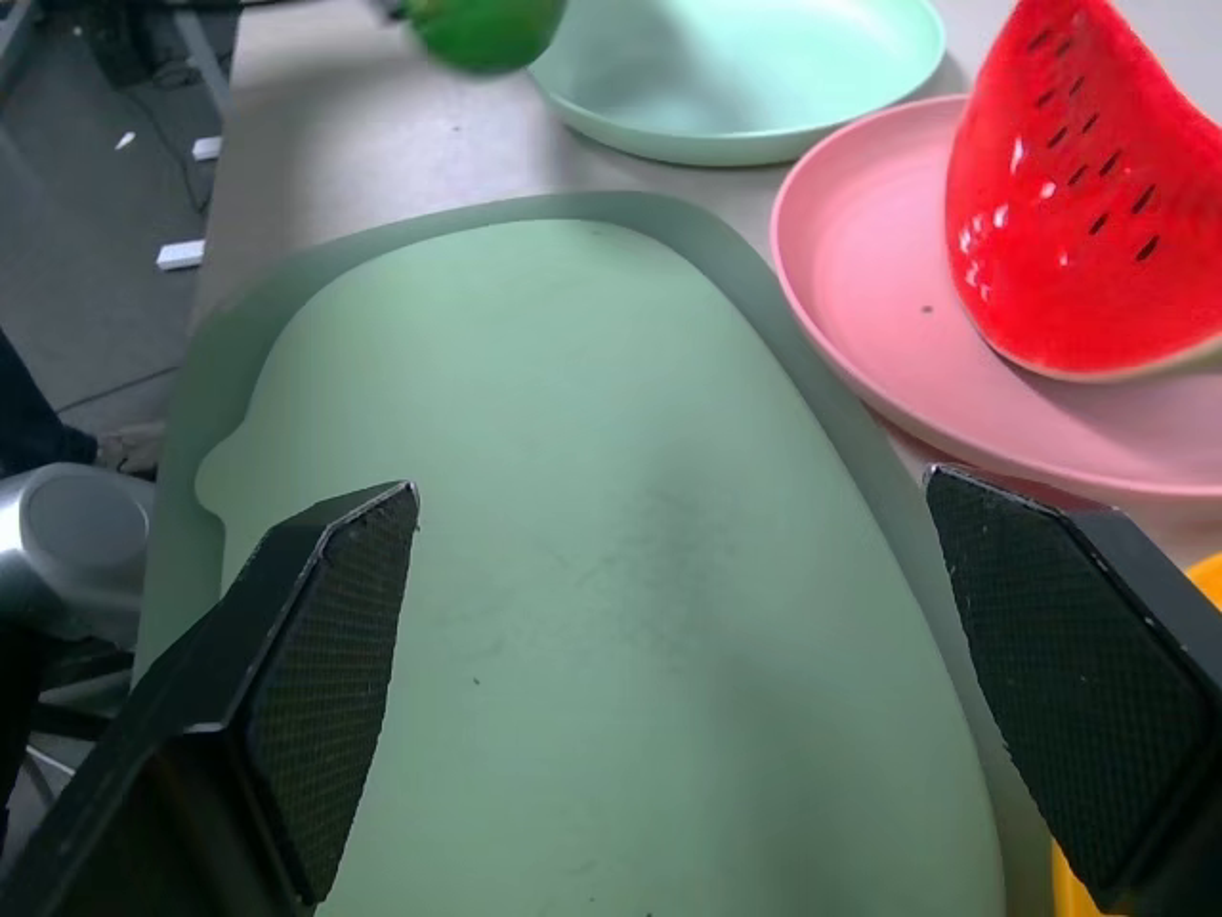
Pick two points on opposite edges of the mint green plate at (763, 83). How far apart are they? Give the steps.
True size ≈ 17.3 cm
Endpoints: (537, 83), (923, 83)
Size in the image = 923 - 537 = 386 px
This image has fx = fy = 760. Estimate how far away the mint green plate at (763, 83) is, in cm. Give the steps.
Depth = focal length · true size / size in the image = 760 · 17.3 / 386 = 34.1 cm
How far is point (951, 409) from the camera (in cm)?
22.3
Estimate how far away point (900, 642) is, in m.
0.18
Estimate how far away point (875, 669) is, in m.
0.18
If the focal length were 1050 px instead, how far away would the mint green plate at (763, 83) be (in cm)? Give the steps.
Depth = focal length · true size / size in the image = 1050 · 17.3 / 386 = 47.1 cm
